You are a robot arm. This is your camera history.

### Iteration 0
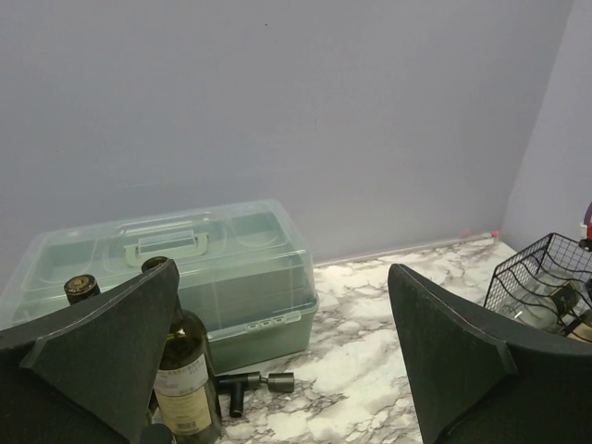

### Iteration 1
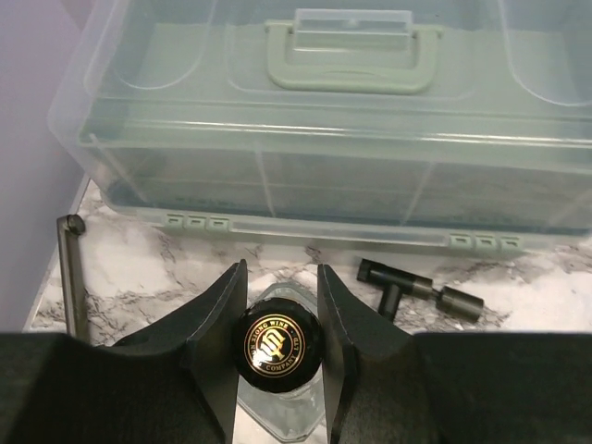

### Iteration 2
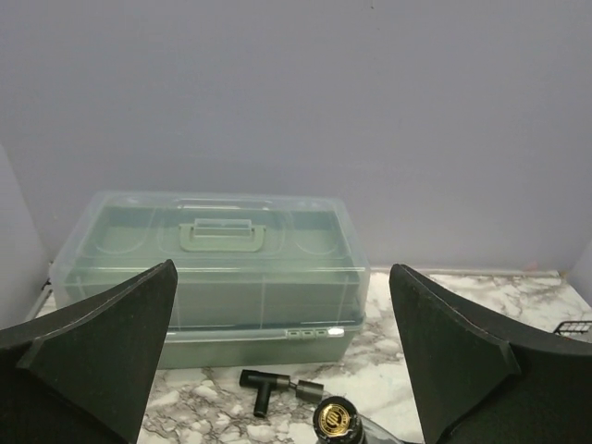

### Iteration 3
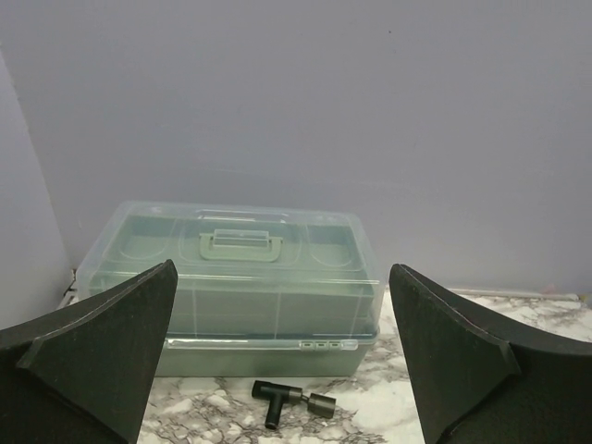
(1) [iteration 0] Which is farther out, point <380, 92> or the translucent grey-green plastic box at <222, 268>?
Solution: point <380, 92>
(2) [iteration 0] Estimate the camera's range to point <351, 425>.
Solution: around 0.514 metres
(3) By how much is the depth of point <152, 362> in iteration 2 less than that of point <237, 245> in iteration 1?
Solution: 0.296 metres
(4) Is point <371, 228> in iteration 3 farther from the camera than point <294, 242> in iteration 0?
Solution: yes
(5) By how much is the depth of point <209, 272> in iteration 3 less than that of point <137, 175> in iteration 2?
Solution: 0.170 metres
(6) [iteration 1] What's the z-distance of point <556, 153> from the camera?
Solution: around 0.215 metres
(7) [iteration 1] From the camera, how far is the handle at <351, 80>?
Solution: around 0.234 metres
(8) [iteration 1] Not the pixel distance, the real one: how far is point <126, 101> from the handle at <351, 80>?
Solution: around 0.147 metres
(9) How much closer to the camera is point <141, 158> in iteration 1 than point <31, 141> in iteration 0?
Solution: 0.311 metres
